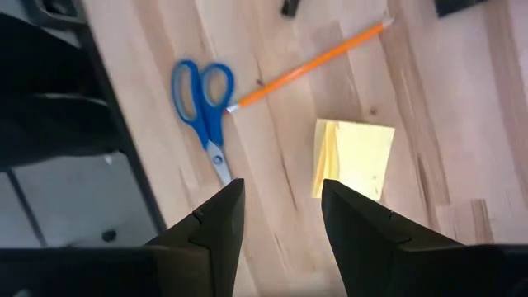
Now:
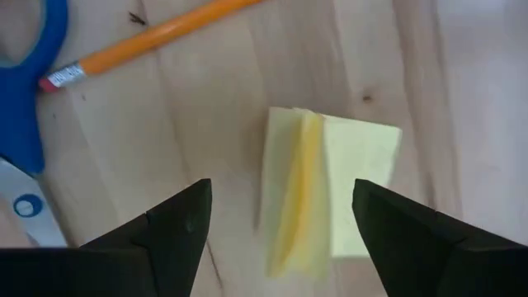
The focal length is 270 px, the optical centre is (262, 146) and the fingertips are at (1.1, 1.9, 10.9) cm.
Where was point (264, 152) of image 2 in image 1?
[315, 139]
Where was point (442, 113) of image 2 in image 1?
[424, 119]
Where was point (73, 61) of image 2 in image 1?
[235, 101]
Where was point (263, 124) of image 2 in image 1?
[314, 126]
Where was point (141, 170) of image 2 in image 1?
[260, 148]
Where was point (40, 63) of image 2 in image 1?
[223, 103]
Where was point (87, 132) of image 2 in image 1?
[239, 131]
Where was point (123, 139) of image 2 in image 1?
[253, 134]
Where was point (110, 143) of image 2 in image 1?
[248, 136]
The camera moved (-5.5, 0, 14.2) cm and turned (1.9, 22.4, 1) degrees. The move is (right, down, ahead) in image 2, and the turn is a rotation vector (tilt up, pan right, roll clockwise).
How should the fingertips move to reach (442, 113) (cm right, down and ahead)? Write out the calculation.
Same point in image 1: (424, 119)
Lens distortion: small
Without the rotation = (424, 119) rotated by (-1.9, -22.4, -1) degrees = (302, 130)
Shift in x = 302 - 442 = -140 px
Pixels from centre = 302 - 262 = 40 px
Depth = (focal length × move right - pixels from centre × move ahead) / shift = (270 × (-5.5) - 40 × 14.2) / (-140) = (-1485 - 568) / (-140) = -2053 / (-140) = 14.7 cm
Right of the camera ≈ 10.0 cm
Down from the camera ≈ -1.8 cm
Offset = (right, down, depth) - fingertips = (10.0, -1.8, 14.7) - (1.1, 1.9, 10.9) = (8.9, -3.7, 3.8) cm
Between the fingers? no
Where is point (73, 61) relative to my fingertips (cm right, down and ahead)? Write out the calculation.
Same point in image 1: (235, 101)
Lens distortion: small
Without the rotation = (235, 101) rotated by (-1.9, -22.4, -1) degrees = (117, 107)
Shift in y = 107 - 61 = 46 px
Pixels from centre = 107 - 146 = -39 px
Depth = (focal length × move down - pixels from centre × move ahead) / shift = (270 × 0 - (-39) × 14.2) / 46 = (0 - (-553.8)) / 46 = 553.8 / 46 = 12.0 cm
Right of the camera ≈ -8.6 cm
Down from the camera ≈ -3.9 cm
Offset = (right, down, depth) - fingertips = (-8.6, -3.9, 12.0) - (1.1, 1.9, 10.9) = (-9.7, -5.8, 1.1) cm
Between the fingers? no
